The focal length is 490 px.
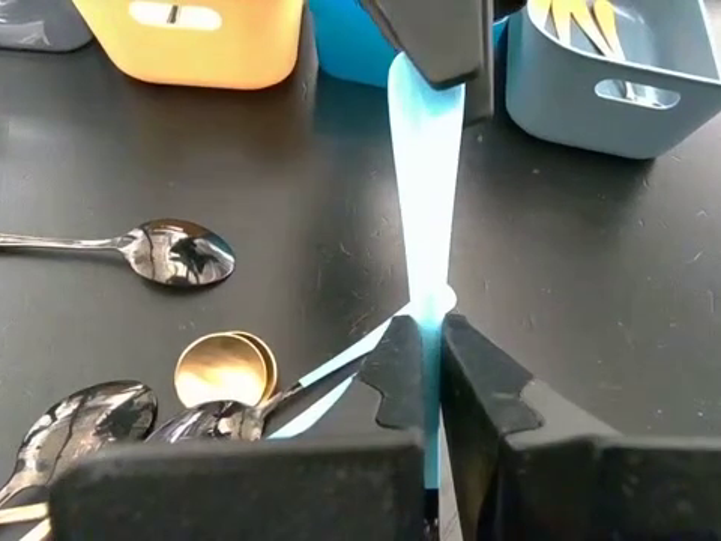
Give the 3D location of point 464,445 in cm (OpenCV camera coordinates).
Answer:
(1.7, 2.9, 7.9)

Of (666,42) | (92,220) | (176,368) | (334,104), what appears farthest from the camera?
(666,42)

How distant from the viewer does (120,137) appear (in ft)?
1.009

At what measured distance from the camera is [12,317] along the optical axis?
246mm

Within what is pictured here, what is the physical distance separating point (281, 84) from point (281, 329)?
0.602 feet

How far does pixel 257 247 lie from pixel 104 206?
91mm

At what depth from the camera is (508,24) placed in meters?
0.315

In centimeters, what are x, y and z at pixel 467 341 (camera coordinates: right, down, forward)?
(2.0, 1.3, 9.0)

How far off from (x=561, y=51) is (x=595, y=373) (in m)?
0.174

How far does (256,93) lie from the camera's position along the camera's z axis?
33.6 centimetres

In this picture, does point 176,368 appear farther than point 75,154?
No

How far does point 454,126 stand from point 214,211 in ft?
0.665

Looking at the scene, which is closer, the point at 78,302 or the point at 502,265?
the point at 78,302

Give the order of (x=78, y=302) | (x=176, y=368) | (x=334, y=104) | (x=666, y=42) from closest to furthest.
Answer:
(x=176, y=368), (x=78, y=302), (x=334, y=104), (x=666, y=42)

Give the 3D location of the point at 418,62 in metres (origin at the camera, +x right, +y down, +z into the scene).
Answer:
(0.012, -0.043, 0.099)

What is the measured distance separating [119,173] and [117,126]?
0.039 m

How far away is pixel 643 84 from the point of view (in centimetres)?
26.1

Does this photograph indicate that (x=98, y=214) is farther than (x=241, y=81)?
No

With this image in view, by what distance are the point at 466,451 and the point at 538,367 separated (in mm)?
190

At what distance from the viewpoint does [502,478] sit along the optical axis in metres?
0.062

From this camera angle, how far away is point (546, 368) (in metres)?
0.251

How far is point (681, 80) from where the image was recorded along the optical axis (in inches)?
10.05

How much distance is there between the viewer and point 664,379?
25.2cm
